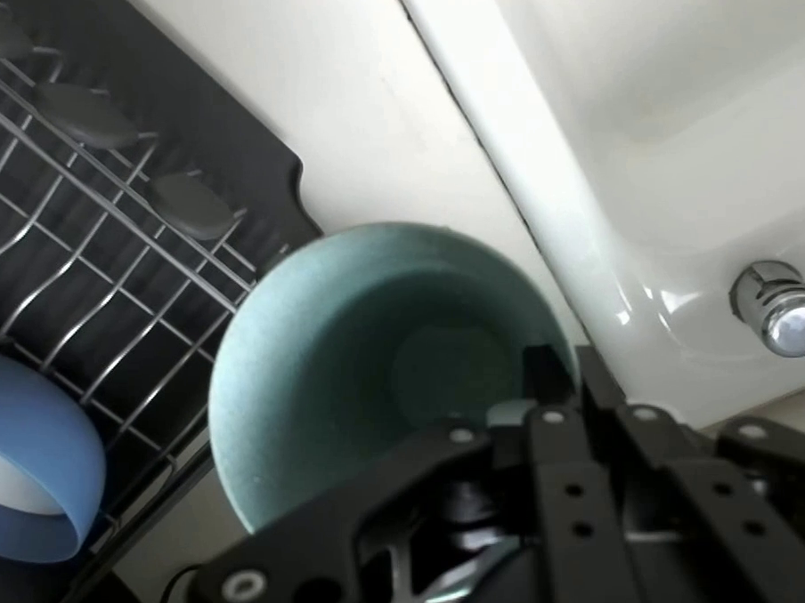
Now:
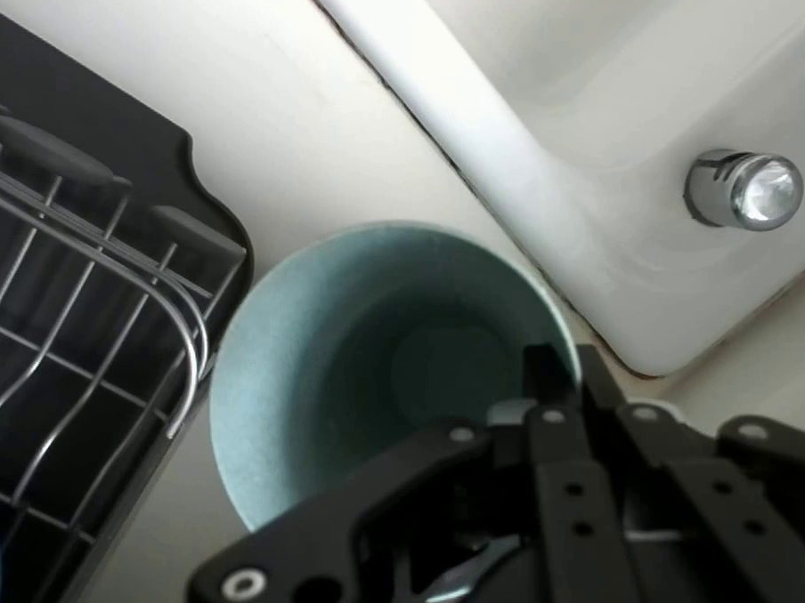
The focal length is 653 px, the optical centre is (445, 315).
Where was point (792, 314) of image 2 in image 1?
[799, 417]
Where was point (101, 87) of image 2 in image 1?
[236, 112]
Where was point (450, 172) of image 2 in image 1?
[521, 229]
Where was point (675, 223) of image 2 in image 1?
[716, 313]
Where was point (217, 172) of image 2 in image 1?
[320, 197]
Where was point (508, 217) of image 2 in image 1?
[565, 277]
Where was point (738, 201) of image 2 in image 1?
[771, 325]
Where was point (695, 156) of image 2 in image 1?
[749, 261]
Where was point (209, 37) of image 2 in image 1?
[334, 77]
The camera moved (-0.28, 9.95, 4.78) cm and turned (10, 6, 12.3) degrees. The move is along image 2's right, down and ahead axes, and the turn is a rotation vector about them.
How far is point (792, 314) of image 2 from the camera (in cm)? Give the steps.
Same point in image 1: (799, 417)
Lens distortion: small
With the camera's turn undone = (799, 417) rotated by (-10, -6, -12.3) degrees = (750, 458)
Disparity in y = 458 - 314 = 144 px
Pixels from centre = 458 - 315 = 143 px
Depth = (focal length · move down - pixels from centre · move ahead) / disparity = (653 · 9.95 - 143 · 4.78) / 144 = (6497.35 - 683.54) / 144 = 5813.81 / 144 = 40.4 cm
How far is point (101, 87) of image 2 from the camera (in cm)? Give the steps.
Same point in image 1: (236, 112)
Lens distortion: small
With the camera's turn undone = (236, 112) rotated by (-10, -6, -12.3) degrees = (139, 281)
Disparity in y = 281 - 87 = 194 px
Pixels from centre = 281 - 315 = -34 px
Depth = (focal length · move down - pixels from centre · move ahead) / disparity = (653 · 9.95 - (-34) · 4.78) / 194 = (6497.35 - (-162.52)) / 194 = 6659.87 / 194 = 34.3 cm
